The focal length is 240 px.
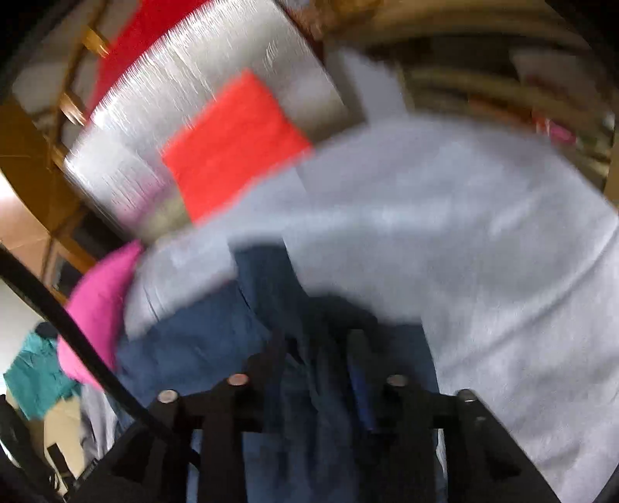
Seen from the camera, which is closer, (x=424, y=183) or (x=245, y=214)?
(x=424, y=183)

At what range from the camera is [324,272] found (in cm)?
26.2

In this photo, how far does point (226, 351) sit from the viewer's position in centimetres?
19.3

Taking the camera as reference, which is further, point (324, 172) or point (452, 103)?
point (452, 103)

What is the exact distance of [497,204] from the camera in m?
0.188

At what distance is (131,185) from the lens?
64.2cm

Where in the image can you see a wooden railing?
[77,104]

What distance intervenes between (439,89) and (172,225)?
1116 millimetres

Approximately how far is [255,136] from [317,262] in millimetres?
448

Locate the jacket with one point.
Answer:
[217,341]

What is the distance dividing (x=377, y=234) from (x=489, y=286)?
0.128 metres

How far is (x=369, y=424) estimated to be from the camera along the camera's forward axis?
0.063 meters

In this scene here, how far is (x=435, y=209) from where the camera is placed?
0.733 feet

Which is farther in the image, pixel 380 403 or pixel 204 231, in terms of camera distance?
pixel 204 231

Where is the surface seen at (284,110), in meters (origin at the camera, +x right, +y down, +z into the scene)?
(-0.090, -0.505, 0.612)

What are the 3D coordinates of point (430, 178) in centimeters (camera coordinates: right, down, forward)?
(14.4, -11.6, 25.3)

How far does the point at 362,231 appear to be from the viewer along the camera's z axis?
25.7 centimetres

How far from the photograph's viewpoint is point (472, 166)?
0.754 feet

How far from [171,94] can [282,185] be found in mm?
544
